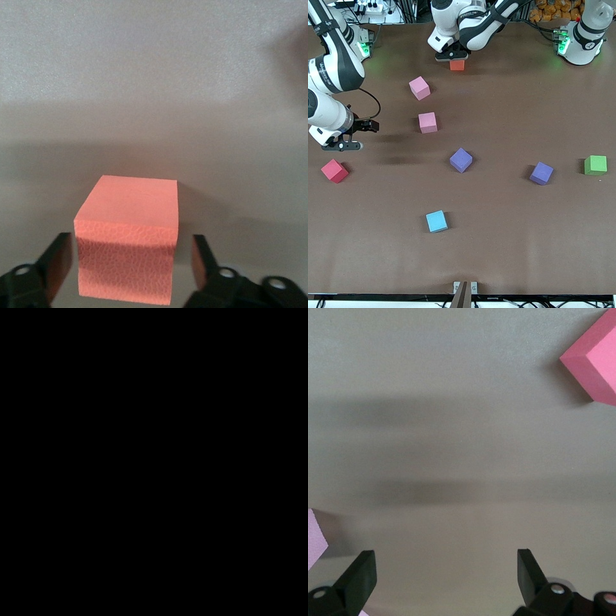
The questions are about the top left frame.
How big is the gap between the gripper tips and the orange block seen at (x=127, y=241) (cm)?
3.0

